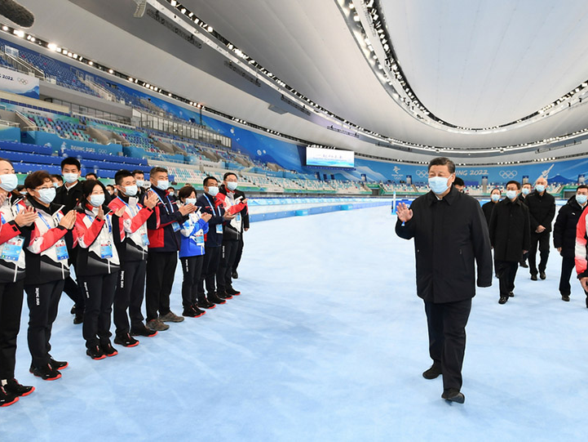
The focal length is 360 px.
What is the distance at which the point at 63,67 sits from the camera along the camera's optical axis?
20271 millimetres

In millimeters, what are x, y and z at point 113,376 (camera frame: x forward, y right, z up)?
(2809, -1393, -1198)

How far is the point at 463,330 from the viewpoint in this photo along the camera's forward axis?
2425mm

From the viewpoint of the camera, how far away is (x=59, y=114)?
19896 millimetres

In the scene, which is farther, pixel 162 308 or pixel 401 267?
pixel 401 267

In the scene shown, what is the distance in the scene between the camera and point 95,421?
224 cm

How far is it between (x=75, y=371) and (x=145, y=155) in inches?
843

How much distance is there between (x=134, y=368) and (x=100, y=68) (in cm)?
2367

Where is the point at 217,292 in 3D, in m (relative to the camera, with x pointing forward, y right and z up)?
(4.96, -1.05, -0.97)

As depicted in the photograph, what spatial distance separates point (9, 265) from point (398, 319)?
11.8 ft

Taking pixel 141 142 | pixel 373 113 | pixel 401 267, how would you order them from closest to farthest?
1. pixel 401 267
2. pixel 141 142
3. pixel 373 113

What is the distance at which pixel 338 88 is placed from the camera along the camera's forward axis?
26.1 meters

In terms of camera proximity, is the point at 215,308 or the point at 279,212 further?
the point at 279,212

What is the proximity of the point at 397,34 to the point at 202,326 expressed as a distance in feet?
52.2

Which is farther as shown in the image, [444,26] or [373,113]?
[373,113]

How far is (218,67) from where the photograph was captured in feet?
71.3

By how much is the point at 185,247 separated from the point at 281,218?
1459 centimetres

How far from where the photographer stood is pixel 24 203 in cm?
253

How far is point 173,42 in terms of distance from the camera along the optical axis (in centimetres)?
1798

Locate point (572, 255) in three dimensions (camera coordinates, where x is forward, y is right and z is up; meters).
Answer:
(4.77, 3.74, -0.46)

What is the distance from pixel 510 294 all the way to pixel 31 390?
5.48m

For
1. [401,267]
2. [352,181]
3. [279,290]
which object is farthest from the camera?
[352,181]

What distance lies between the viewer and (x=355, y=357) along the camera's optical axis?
10.3ft
